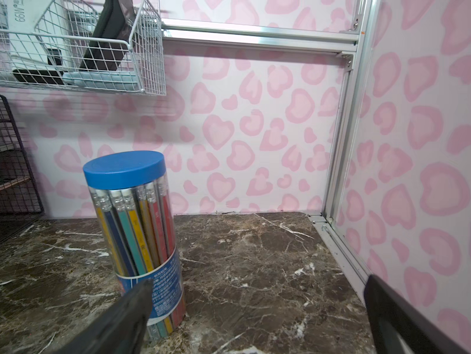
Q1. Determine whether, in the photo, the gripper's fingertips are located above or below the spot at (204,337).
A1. above

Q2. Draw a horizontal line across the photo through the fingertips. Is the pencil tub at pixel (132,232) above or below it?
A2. above

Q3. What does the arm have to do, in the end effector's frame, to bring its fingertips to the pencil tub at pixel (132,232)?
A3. left by 11.3 cm / down by 3.7 cm / forward by 8.0 cm

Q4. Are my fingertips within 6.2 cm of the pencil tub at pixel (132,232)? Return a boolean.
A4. false

